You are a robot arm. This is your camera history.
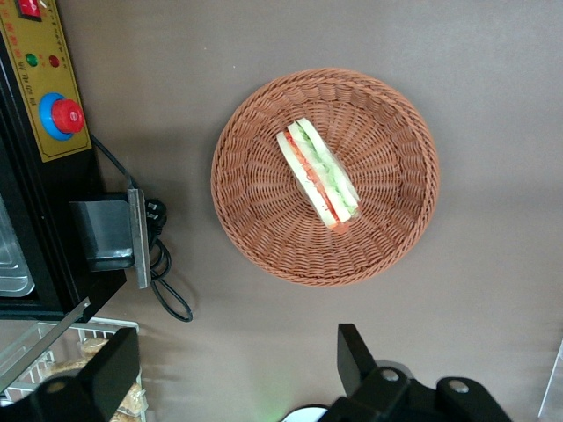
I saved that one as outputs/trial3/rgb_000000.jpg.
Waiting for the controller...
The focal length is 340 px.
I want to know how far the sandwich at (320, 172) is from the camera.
about 39.3 cm
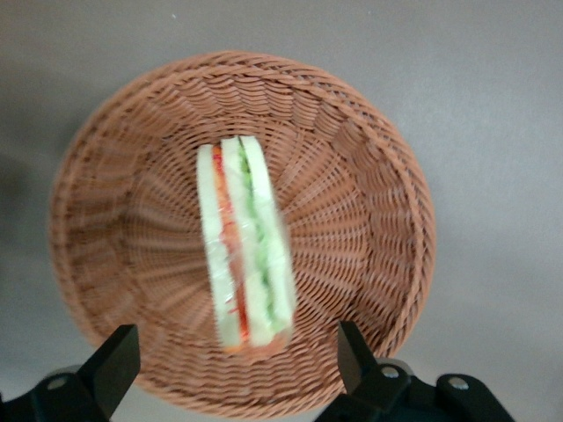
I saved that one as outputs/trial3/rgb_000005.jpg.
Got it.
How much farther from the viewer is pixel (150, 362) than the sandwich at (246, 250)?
about 8.9 cm
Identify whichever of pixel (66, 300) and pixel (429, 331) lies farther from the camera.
pixel (429, 331)
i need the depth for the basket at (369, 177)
about 27.0 cm
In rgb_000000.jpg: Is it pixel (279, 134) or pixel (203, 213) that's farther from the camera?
pixel (203, 213)
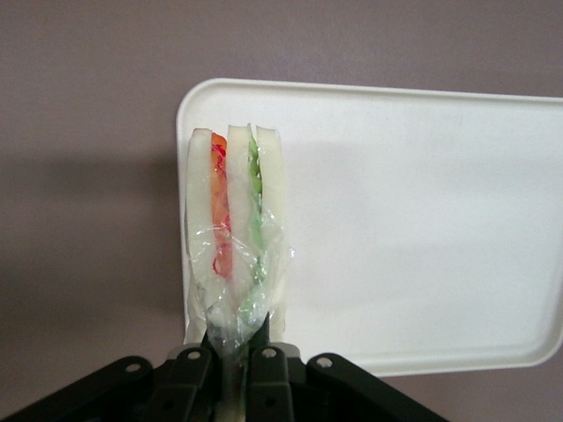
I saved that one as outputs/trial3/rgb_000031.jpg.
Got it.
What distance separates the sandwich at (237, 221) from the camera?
about 14.1 cm
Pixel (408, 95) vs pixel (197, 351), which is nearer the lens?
pixel (197, 351)
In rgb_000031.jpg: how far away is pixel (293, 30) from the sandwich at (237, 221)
about 18.4 cm
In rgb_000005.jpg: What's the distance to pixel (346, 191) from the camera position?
about 28.8 cm
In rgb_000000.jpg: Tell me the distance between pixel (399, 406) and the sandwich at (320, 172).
about 31.7 cm
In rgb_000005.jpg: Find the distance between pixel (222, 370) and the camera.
about 31.1 cm
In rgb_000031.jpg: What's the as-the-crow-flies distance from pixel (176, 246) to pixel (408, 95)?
about 22.9 cm
